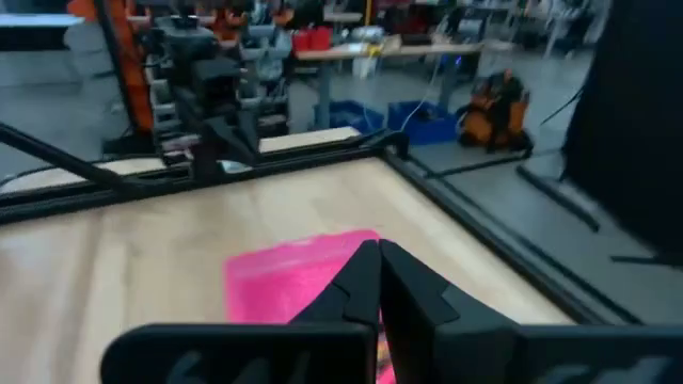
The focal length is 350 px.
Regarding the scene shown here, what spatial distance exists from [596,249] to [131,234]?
6.791 feet

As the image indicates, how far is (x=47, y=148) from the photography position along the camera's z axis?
499 mm

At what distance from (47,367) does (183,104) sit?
32.5 cm

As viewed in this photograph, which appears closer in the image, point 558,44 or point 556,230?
point 556,230

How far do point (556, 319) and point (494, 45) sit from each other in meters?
2.943

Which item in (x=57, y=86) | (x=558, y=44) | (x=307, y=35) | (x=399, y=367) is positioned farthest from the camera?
(x=558, y=44)

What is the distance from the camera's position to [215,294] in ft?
1.402

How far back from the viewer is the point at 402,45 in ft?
8.061

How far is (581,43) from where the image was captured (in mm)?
4829

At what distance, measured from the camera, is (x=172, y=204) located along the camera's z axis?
0.582 m

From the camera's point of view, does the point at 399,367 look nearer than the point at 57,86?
Yes

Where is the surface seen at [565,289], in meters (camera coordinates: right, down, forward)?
(0.284, 0.123, 0.437)

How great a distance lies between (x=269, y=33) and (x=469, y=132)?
5.400 ft

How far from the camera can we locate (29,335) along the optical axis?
368 mm

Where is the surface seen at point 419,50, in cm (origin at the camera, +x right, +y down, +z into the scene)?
(54.5, -101.1, 243.9)

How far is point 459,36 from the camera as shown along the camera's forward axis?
3.082 metres

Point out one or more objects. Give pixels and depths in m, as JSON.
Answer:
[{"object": "bright pink perforated tray", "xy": [299, 278], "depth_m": 0.451}]

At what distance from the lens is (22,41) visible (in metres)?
2.557
